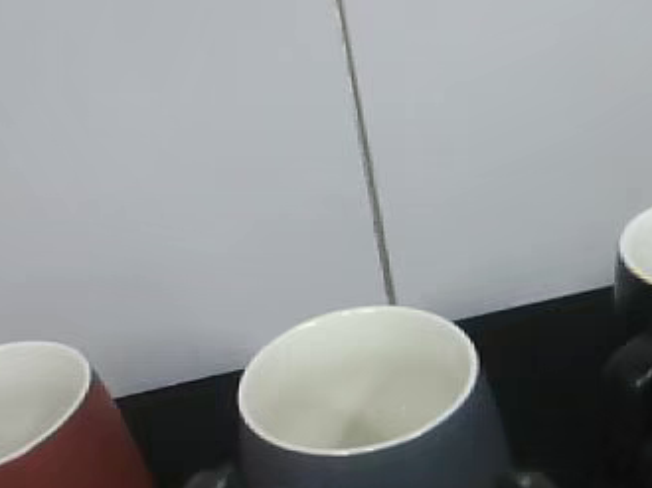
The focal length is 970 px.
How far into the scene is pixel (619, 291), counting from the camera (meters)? 0.342 meters.
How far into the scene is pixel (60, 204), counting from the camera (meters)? 0.442 meters.
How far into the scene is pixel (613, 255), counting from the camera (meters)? 0.489 meters.
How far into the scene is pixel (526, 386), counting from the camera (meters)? 0.421 meters.
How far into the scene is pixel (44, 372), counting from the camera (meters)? 0.363 meters.
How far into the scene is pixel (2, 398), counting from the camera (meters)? 0.369 meters.
